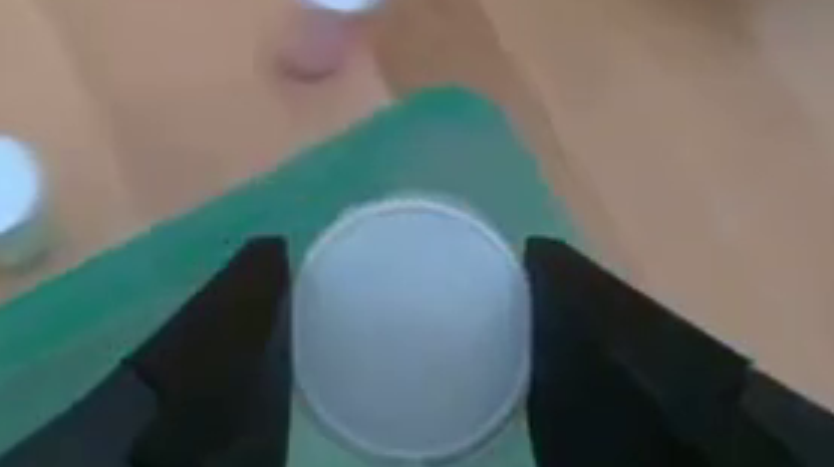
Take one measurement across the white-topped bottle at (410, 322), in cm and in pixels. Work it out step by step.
Physical size ≈ 2.6 cm
Endpoints: (410, 197), (410, 462)
Size in the image = 462 − 197 = 265 px
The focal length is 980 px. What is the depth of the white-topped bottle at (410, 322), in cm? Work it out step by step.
Depth = focal length × physical size / size in the image = 980 × 2.6 / 265 = 9.6 cm
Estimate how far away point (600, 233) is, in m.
0.334
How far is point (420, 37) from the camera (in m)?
0.348
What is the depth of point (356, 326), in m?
0.098
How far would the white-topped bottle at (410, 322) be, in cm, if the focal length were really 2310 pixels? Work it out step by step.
Depth = focal length × physical size / size in the image = 2310 × 2.6 / 265 = 22.7 cm
